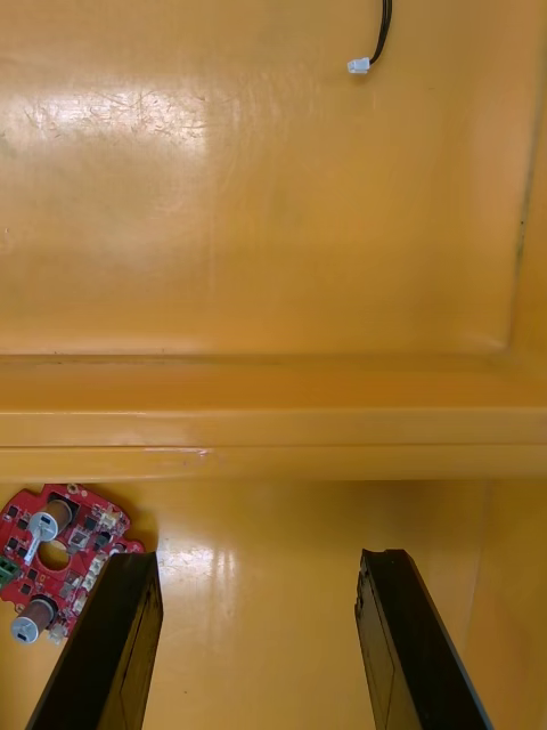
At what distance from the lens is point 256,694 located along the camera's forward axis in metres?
0.281

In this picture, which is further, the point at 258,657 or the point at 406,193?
the point at 258,657

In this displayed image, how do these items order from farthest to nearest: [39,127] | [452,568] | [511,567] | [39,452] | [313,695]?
[313,695] > [452,568] > [511,567] > [39,127] > [39,452]

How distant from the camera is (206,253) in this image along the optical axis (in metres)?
0.216

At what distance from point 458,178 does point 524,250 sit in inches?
1.93

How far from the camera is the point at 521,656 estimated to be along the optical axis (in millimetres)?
224

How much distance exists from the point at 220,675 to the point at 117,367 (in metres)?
0.209

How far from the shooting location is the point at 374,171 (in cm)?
20.9

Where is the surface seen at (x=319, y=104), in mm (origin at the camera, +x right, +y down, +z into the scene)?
(26, -113, 201)

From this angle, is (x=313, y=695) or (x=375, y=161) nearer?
(x=375, y=161)

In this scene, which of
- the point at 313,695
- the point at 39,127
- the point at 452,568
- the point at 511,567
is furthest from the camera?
the point at 313,695

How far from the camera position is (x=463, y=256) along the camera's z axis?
0.721ft

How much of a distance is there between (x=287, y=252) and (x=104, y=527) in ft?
0.562

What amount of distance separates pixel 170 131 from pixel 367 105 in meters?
0.090

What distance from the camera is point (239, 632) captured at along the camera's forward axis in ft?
0.884

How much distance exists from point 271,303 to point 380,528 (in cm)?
14.3

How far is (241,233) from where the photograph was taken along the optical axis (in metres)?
0.215

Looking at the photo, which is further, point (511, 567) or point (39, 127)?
point (511, 567)

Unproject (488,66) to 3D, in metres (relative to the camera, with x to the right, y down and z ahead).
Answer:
(0.102, -0.129, 0.199)

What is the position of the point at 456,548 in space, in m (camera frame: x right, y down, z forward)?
(0.113, 0.113, 0.259)

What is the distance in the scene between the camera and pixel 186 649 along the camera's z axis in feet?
0.890

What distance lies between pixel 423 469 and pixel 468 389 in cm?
4.1

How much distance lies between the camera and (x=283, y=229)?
215 millimetres
